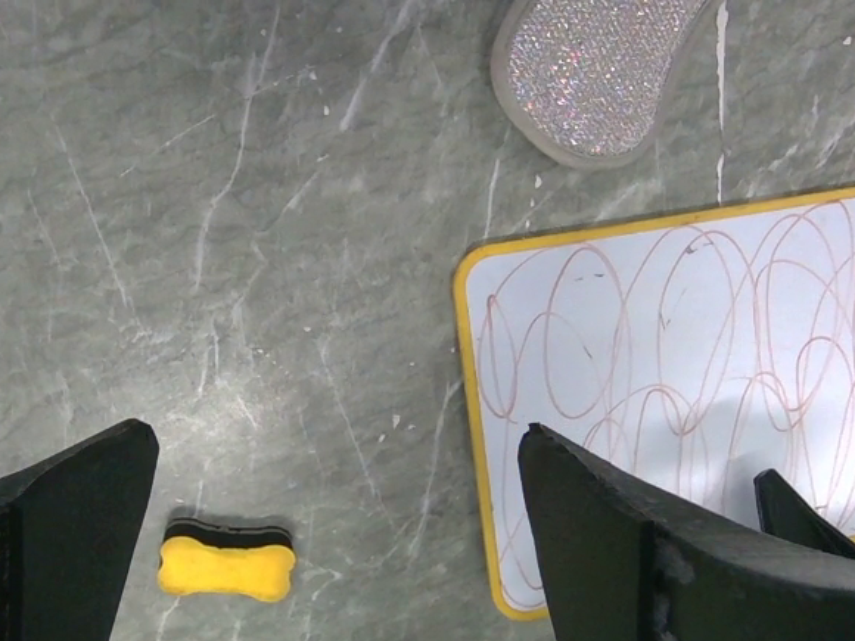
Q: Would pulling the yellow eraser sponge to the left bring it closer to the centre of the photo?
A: No
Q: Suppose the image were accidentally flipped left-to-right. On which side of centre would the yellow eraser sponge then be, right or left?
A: Right
